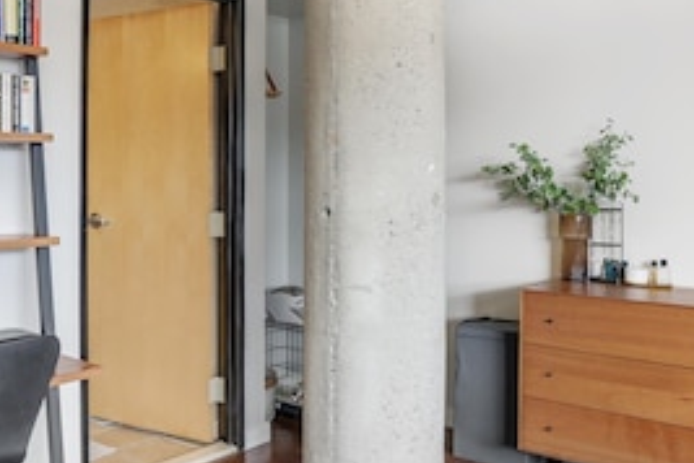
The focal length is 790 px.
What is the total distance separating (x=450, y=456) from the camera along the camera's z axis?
3.87 metres

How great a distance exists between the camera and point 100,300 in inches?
169

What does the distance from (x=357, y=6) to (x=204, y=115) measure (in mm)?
1227

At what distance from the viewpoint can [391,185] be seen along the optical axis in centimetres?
293

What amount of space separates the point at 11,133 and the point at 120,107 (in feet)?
5.18

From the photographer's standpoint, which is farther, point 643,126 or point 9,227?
point 643,126

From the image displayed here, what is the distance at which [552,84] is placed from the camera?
148 inches

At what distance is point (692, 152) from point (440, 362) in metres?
1.43

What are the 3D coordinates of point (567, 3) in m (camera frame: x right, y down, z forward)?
(1.02, -1.07, 3.69)

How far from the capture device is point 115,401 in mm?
4267

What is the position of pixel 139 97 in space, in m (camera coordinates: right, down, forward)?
(-1.10, -0.71, 4.09)

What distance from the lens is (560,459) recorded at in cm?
337

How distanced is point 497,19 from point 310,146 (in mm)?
1433

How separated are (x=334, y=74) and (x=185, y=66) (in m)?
1.22

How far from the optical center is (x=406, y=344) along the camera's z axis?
2.99m

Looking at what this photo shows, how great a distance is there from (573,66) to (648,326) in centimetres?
129

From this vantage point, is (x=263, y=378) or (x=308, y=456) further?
(x=263, y=378)

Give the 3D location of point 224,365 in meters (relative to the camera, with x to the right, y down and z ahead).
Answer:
(-0.60, 0.64, 3.86)

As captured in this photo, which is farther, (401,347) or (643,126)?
(643,126)

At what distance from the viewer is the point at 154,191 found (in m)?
4.04

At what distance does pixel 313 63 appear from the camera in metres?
3.00
